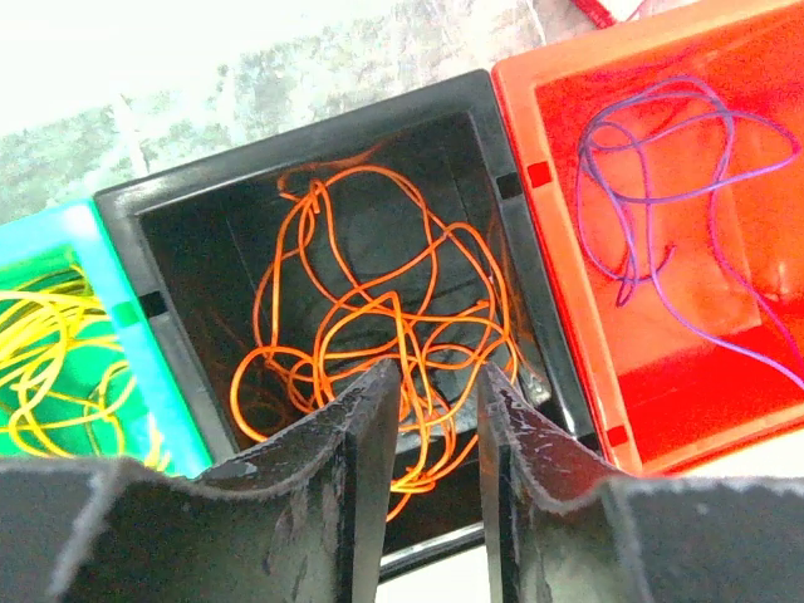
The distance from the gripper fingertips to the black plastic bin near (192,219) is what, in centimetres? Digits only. 9.5
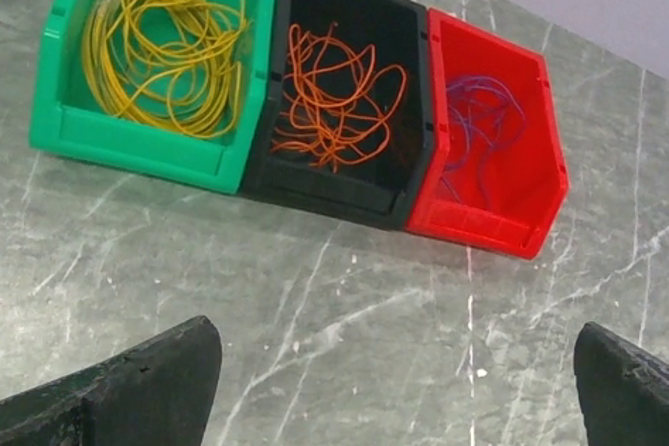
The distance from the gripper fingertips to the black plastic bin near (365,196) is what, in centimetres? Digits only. 29.1
